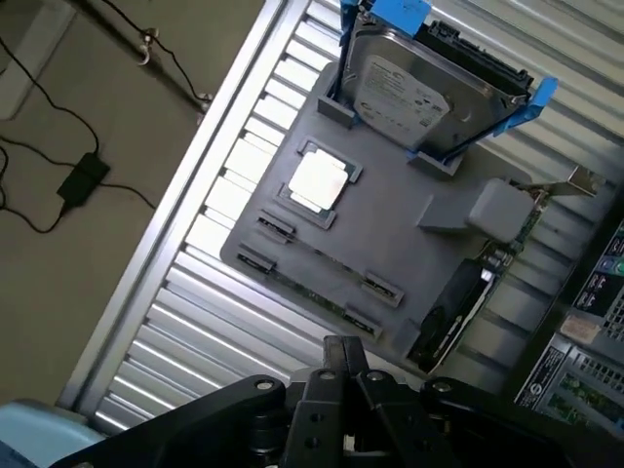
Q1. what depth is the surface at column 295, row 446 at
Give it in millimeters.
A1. 74 millimeters

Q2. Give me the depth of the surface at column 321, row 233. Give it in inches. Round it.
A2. 14 inches

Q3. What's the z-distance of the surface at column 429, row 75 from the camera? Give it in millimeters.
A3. 212 millimeters

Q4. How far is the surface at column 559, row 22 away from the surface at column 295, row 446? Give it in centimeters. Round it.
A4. 43 centimeters

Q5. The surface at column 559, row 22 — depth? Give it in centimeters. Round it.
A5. 35 centimeters

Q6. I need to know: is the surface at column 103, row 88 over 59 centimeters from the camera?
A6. Yep

